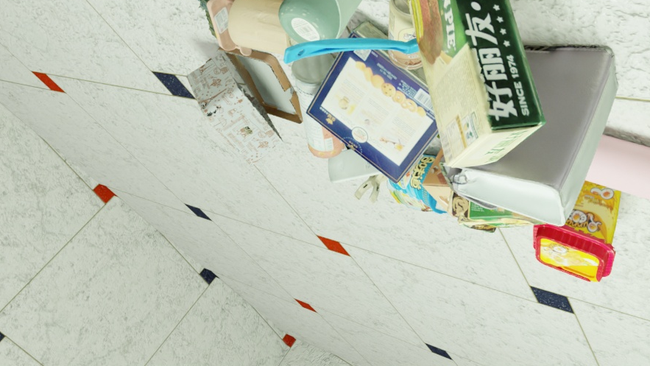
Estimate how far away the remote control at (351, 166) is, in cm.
123.5
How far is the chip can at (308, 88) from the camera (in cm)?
113.3
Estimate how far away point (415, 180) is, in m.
1.111
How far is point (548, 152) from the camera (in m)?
0.734
